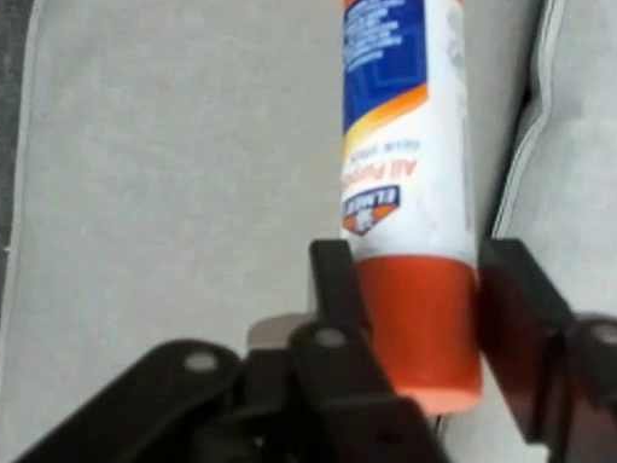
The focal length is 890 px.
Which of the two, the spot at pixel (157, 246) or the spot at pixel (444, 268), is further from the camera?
the spot at pixel (157, 246)
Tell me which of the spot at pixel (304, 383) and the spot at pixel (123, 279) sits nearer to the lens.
the spot at pixel (304, 383)
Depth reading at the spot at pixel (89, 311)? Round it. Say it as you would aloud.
fifty-two centimetres
